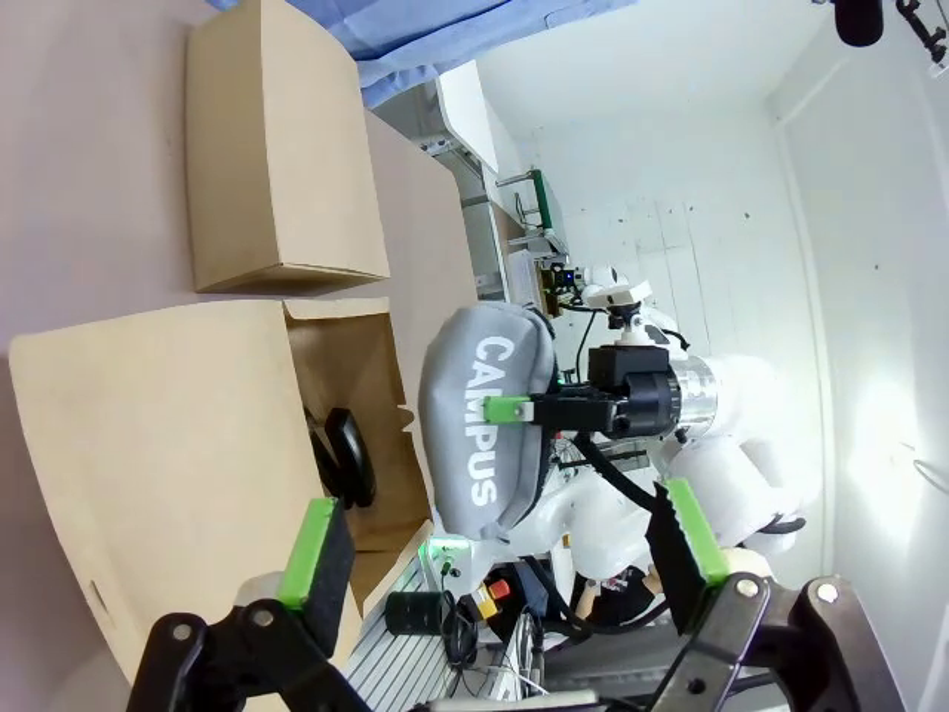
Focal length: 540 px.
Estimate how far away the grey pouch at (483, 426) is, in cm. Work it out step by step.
Real span ≈ 20.9 cm
Edge pixels: (474, 539), (494, 303)
Span in the image = √((494 - 474)² + (539 - 303)²) = 237 px
Distance from the camera = focal length · real span / span in the image = 540 · 20.9 / 237 = 47.6 cm
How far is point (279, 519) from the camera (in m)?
0.307
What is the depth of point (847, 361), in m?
2.708
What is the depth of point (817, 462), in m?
3.133
